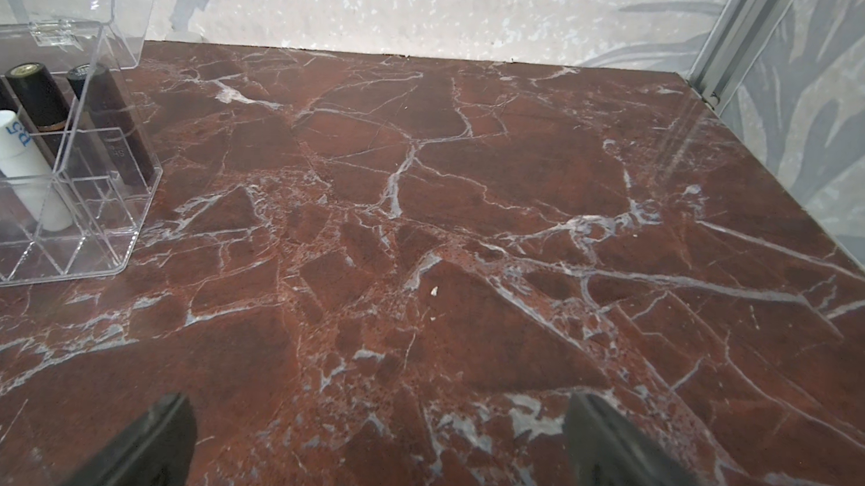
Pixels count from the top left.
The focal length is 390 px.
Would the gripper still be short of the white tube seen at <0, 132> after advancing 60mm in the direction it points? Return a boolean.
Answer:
True
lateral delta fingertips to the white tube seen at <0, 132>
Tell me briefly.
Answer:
195mm left, more or less.
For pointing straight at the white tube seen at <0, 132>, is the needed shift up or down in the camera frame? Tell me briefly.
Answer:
Up, toward the white tube seen at <0, 132>.
